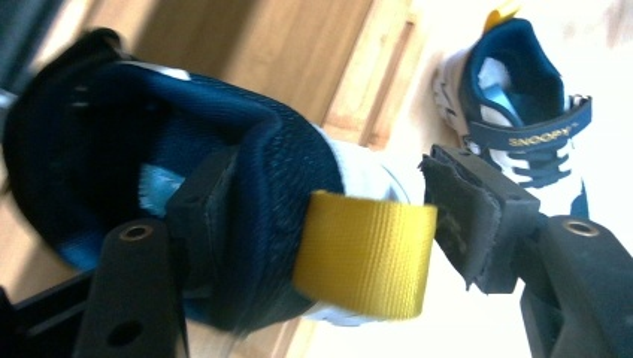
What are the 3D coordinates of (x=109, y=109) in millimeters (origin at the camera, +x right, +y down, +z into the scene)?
(-88, -30, 138)

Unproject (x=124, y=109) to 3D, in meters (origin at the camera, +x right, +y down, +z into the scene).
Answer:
(-0.082, -0.030, 0.138)

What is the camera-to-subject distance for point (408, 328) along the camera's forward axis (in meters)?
0.326

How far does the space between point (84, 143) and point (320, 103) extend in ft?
0.396

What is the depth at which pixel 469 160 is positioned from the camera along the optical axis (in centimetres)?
9.7

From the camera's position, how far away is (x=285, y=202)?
0.090m

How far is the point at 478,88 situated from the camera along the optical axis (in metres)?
0.282

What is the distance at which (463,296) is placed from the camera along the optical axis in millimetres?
320

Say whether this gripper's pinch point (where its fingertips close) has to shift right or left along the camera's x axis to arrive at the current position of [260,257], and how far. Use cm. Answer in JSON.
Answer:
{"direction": "left", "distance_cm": 1.9}

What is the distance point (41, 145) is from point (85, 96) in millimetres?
27

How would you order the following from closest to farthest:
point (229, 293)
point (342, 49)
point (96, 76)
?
point (229, 293)
point (96, 76)
point (342, 49)

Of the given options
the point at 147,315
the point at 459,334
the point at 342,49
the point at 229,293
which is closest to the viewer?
the point at 147,315

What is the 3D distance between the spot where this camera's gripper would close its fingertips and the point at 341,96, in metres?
0.090

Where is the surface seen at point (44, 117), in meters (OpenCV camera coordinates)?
(-0.100, -0.023, 0.118)

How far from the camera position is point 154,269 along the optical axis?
6.3cm

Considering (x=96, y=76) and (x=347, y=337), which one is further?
(x=347, y=337)

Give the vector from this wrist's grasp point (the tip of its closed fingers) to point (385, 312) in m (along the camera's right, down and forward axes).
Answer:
(0.012, 0.037, -0.029)

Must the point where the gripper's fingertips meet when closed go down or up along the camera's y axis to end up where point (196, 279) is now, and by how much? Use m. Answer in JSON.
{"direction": "down", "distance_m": 0.030}

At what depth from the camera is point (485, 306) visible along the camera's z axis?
314mm

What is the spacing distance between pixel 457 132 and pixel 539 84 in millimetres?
83

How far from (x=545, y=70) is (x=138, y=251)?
1.038ft

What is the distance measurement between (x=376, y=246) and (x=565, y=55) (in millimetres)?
383

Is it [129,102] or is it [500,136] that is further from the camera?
[500,136]

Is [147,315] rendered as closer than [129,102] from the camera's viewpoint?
Yes

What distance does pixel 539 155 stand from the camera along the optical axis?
0.847 feet

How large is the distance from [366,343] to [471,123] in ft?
0.786

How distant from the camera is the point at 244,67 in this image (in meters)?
0.221
